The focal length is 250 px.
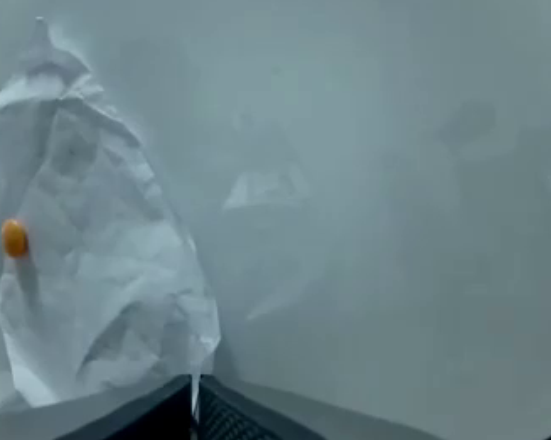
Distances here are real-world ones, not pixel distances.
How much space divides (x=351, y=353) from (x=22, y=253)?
0.725ft

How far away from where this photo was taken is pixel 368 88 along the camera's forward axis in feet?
0.37

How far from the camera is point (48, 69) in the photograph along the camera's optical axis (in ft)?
0.39

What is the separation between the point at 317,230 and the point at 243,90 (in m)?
0.07

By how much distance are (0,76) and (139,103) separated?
170 millimetres

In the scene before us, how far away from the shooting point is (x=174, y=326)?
113mm

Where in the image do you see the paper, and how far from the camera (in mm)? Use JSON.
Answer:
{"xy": [86, 252], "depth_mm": 120}

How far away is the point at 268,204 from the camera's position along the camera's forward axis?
0.377 feet

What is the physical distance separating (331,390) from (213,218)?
104 mm

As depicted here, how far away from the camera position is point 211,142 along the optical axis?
0.12 meters

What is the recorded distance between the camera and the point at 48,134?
119mm

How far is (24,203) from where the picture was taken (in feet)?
0.40

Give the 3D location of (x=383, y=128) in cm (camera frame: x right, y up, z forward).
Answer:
(4.8, 3.9, 11.2)

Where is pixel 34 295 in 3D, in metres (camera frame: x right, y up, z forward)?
(-0.172, -0.053, 0.125)

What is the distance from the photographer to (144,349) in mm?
115

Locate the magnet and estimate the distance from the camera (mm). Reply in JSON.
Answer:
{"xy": [16, 240], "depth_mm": 118}
